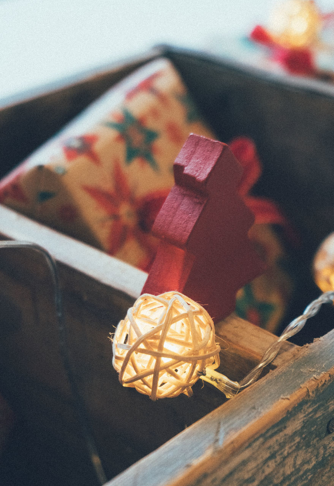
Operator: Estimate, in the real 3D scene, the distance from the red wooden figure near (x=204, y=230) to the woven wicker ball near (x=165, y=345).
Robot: 4.3 cm
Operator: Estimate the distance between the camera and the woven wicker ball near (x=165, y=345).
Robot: 20.5 cm
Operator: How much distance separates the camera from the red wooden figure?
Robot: 21.7 cm
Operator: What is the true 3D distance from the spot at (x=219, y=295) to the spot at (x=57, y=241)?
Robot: 7.8 cm
